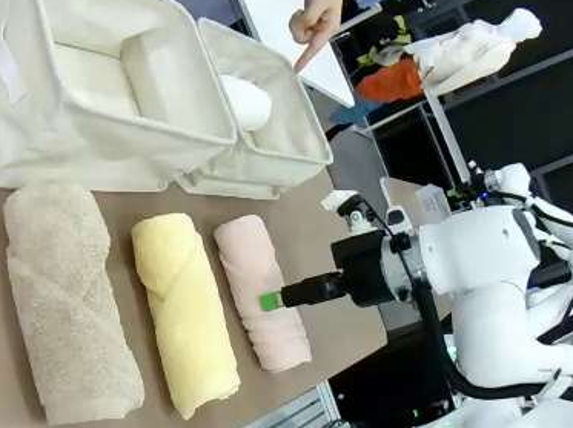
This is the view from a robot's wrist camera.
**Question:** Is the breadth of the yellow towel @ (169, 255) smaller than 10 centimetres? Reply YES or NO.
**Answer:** YES.

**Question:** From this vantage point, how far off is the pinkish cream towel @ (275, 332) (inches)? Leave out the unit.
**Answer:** 29.4

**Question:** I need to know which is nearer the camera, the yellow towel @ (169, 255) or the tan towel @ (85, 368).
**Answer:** tan towel

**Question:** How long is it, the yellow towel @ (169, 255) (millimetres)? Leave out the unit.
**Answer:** 202

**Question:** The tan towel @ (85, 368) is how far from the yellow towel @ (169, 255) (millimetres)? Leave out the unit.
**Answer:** 196

